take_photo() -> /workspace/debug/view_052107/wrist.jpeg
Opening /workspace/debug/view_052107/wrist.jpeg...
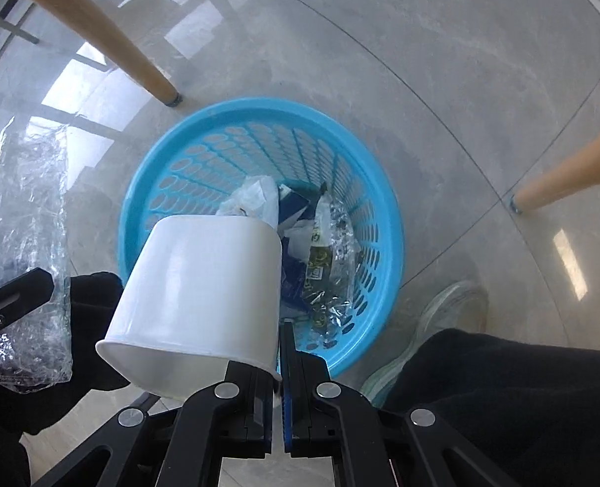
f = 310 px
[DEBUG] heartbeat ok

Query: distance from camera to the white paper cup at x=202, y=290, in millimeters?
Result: roughly 100 millimetres
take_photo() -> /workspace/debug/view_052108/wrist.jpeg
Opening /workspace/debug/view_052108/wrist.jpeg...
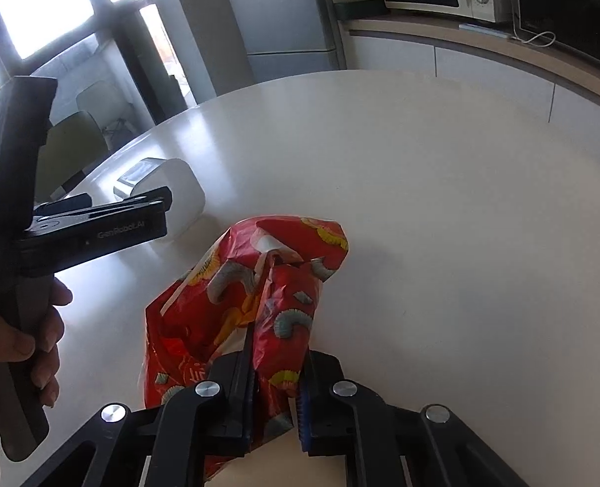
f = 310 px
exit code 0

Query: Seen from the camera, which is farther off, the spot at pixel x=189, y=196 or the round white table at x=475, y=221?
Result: the spot at pixel x=189, y=196
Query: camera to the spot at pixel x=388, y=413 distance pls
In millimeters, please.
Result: roughly 70 millimetres
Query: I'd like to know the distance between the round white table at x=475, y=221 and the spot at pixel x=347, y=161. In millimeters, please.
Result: roughly 141 millimetres
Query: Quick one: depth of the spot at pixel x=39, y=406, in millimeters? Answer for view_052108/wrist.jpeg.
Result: roughly 106 millimetres
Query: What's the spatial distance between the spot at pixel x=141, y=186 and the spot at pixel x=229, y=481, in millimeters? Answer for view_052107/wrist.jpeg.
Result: roughly 715 millimetres
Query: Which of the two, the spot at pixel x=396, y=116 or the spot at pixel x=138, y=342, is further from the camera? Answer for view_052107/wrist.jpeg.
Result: the spot at pixel x=396, y=116
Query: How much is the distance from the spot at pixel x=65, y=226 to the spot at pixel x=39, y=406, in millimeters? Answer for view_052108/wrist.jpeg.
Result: roughly 108 millimetres
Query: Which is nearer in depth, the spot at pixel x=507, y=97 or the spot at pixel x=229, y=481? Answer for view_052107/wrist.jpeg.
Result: the spot at pixel x=507, y=97
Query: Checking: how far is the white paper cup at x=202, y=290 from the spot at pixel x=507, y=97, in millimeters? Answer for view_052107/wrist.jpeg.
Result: roughly 698 millimetres
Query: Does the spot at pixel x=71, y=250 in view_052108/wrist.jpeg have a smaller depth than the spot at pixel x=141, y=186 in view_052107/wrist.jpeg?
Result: yep
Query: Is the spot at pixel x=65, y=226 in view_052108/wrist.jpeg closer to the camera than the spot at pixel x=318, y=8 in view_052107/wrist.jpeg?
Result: yep
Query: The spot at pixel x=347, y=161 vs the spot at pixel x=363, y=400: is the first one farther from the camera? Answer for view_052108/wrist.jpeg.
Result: yep
